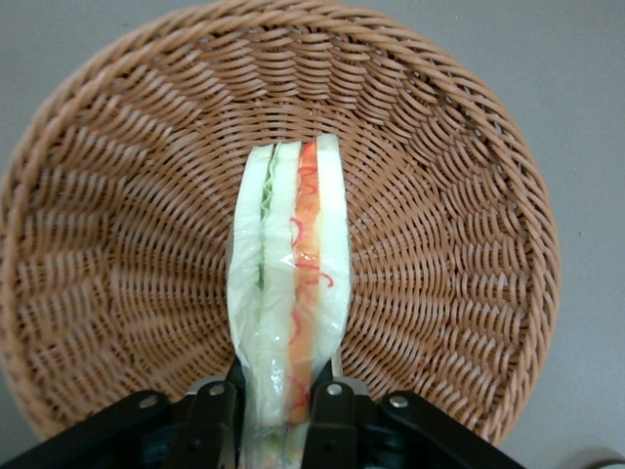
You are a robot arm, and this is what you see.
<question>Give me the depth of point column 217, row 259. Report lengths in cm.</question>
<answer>23.5 centimeters or so.</answer>
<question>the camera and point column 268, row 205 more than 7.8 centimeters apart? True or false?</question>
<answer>true</answer>
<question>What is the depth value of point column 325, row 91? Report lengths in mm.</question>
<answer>Depth: 219 millimeters.</answer>
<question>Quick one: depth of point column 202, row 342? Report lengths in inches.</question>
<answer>It's about 9.5 inches away.</answer>
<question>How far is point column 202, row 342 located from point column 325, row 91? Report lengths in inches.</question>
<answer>Looks like 6.7 inches.</answer>
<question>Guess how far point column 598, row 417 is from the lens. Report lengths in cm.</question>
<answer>Close to 28.0 centimeters.</answer>
